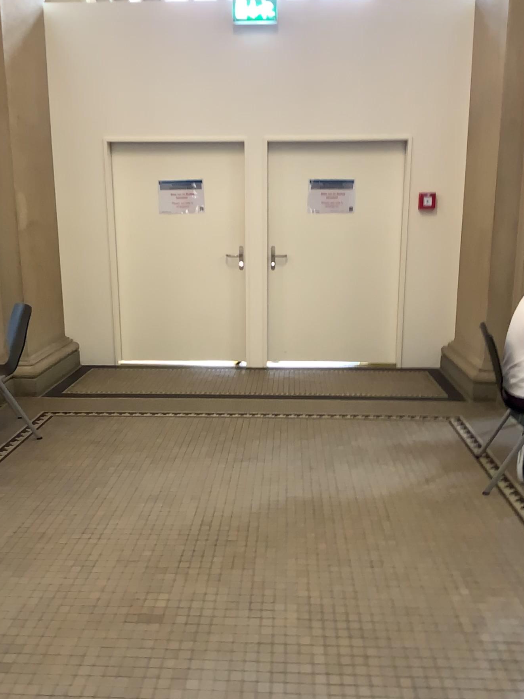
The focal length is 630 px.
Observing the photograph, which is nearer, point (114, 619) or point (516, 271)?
point (114, 619)

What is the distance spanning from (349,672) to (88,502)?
5.30 feet

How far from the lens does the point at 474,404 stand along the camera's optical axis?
180 inches

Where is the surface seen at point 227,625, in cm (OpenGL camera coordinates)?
(-12, -96, -221)

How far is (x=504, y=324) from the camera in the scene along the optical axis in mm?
4705

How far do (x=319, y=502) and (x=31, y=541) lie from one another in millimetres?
1333

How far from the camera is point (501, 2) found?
14.2 ft

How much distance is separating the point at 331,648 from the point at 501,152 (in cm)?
370

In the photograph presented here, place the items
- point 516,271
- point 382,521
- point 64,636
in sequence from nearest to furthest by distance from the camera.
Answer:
point 64,636 < point 382,521 < point 516,271

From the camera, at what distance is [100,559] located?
8.56 feet

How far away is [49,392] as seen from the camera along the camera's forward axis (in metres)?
4.92

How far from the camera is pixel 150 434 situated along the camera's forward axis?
13.4 ft

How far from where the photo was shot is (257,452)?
3.77 m

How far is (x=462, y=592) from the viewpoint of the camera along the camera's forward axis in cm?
239

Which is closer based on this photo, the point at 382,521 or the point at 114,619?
the point at 114,619

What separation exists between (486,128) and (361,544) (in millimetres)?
3386

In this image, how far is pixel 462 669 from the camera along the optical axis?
199 centimetres

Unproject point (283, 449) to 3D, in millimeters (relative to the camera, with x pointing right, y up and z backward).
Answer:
(134, -602, -3813)

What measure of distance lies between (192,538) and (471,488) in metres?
1.46

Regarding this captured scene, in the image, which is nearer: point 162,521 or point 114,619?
point 114,619

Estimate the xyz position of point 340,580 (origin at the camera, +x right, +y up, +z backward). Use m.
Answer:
(0.31, -0.89, -2.46)

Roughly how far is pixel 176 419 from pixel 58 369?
4.08ft

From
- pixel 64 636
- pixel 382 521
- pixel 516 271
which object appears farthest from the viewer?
pixel 516 271
